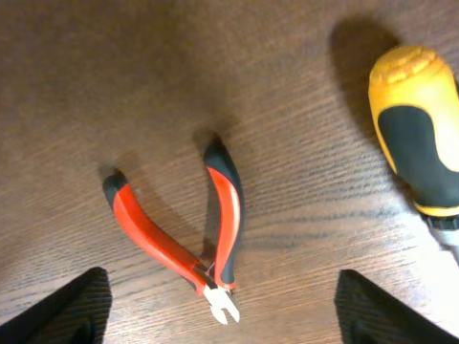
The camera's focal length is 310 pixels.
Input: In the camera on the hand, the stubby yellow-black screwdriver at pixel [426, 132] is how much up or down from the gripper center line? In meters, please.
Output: To line the gripper up with the stubby yellow-black screwdriver in its own frame, it must move 0.039 m up.
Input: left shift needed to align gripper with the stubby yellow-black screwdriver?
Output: nope
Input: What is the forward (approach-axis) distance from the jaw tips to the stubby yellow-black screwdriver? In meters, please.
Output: For the fingertips to be even with the stubby yellow-black screwdriver, the arm must advance 0.033 m.
